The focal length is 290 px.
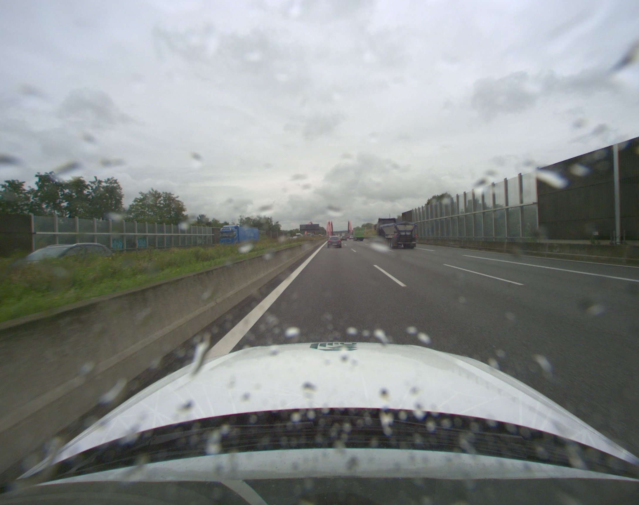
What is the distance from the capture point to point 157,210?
5621 cm

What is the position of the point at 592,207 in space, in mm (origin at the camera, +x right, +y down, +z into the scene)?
(16471, -2651, 16532)

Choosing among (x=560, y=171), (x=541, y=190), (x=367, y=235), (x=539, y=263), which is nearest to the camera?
(x=539, y=263)

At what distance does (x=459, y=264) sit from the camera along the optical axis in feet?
46.0

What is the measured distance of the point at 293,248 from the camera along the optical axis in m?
17.0

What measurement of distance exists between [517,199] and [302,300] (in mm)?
24934

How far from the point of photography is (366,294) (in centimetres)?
730

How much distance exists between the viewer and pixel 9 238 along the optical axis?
21.6 metres

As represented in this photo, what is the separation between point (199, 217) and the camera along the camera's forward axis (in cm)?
7874

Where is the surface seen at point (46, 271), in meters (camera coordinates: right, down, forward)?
(-4.48, 0.30, 4.89)

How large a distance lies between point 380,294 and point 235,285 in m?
3.54

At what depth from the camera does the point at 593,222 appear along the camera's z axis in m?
16.6

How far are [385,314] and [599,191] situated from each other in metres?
19.0

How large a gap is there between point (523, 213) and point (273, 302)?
80.7 feet

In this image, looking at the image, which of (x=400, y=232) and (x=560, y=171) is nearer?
(x=560, y=171)

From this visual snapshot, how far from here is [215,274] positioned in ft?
19.2

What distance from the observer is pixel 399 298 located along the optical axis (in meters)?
6.80

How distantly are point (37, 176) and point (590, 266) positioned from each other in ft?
250

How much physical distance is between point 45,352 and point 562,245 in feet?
74.7

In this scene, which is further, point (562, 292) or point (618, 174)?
point (618, 174)

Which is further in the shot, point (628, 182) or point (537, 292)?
point (628, 182)

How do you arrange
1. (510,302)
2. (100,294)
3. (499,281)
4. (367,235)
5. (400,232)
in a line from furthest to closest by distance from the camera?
(367,235)
(400,232)
(499,281)
(510,302)
(100,294)

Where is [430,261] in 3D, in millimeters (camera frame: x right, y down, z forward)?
(6029, 489, 15386)
